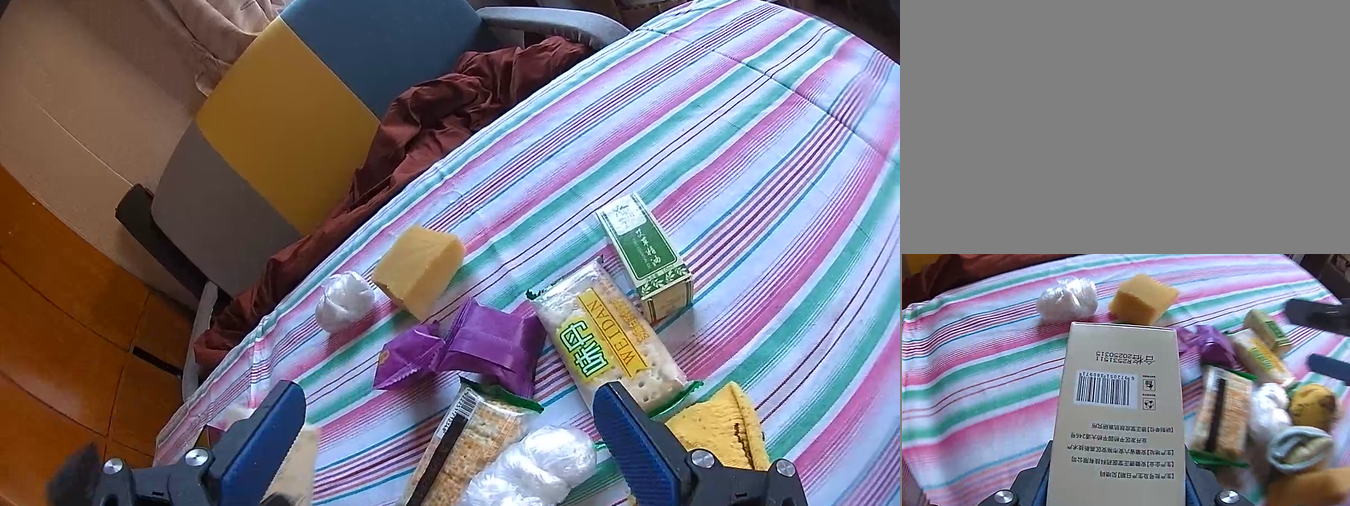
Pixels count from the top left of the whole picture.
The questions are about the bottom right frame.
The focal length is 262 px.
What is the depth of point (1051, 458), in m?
0.09
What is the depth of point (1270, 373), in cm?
25.9
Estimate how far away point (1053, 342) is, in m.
0.27
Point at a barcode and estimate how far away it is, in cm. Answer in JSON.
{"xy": [1106, 390], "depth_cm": 10.3}
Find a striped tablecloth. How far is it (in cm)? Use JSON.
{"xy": [971, 377], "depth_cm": 22.4}
